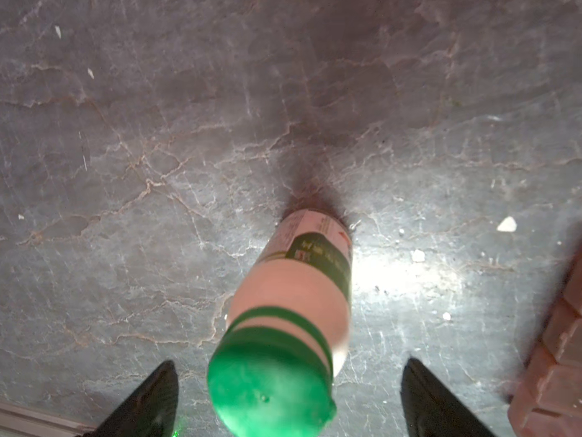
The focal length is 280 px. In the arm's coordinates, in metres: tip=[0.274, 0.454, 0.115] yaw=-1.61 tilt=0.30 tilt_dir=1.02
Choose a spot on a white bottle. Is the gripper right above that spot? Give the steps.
White bottle: at (279, 358)
Spot straight below the gripper: (283, 379)
Gap right in the image ≈ 0.001 m
Gap up in the image ≈ 0.016 m
Image right, in the arm's axes = (cos(yaw), sin(yaw)) = (cos(-1.61), sin(-1.61)) = (-0.039, -0.999)
Image up, in the arm's axes = (-sin(yaw), cos(yaw)) = (0.999, -0.039)
Move = gap right * image right + gap up * image up = 0.001 * (-0.039, -0.999) + 0.016 * (0.999, -0.039) = (0.016, -0.002) m
Goal = tip + move = (0.274, 0.454) + (0.016, -0.002) = (0.290, 0.452) m
Length of the move = sqrt(0.016^2 + (-0.002)^2) = 0.016 m
Lined up (within 0.02 m)? 0.016 < 0.02, so yes
